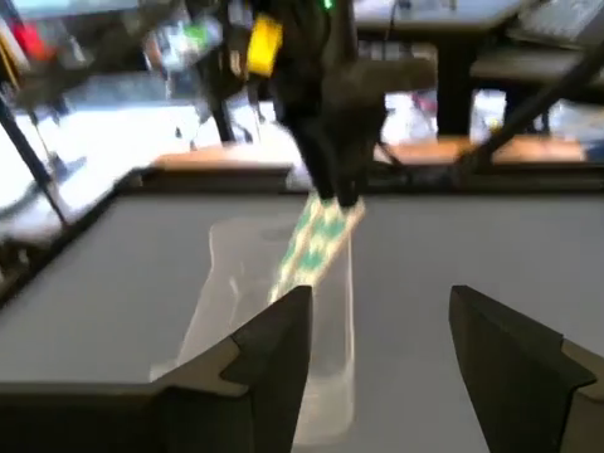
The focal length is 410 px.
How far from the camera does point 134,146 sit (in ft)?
10.581

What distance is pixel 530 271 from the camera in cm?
39.8

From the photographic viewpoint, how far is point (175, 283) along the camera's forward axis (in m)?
0.479

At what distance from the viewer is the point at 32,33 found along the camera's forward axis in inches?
94.48

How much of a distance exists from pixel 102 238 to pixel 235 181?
0.197 meters

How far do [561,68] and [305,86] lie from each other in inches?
25.84

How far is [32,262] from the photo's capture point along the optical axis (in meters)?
0.537

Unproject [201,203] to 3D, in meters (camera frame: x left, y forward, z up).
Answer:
(0.145, 0.616, 0.034)

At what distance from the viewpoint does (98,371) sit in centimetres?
39.5

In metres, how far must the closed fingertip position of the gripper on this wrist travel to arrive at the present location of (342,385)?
0.177

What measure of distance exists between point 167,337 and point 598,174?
545 millimetres

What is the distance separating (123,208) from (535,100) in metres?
0.581

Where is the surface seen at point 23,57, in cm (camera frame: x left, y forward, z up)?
(133.0, 209.1, 81.3)

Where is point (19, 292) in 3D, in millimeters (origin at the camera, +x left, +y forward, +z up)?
(332, 512, -78)

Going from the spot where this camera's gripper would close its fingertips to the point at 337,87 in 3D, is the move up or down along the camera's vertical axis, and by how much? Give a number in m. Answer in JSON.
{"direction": "up", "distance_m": 0.100}

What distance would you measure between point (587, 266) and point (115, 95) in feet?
13.020

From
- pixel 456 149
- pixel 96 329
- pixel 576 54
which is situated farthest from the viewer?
pixel 576 54

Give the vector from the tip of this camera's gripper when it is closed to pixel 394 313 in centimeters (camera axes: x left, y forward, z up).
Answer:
(-6.9, 27.9, -6.4)

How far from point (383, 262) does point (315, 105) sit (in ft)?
0.750

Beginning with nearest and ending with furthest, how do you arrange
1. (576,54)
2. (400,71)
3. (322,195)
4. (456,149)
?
(400,71)
(322,195)
(456,149)
(576,54)

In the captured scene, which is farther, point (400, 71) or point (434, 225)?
point (434, 225)

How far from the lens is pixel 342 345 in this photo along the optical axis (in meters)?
0.369

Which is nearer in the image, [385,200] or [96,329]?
[96,329]

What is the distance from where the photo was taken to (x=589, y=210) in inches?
17.98

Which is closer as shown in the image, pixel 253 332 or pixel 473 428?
pixel 253 332

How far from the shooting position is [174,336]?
414 millimetres

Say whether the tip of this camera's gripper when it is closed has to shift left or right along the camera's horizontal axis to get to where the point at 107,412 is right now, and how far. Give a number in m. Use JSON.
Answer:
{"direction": "left", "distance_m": 0.038}
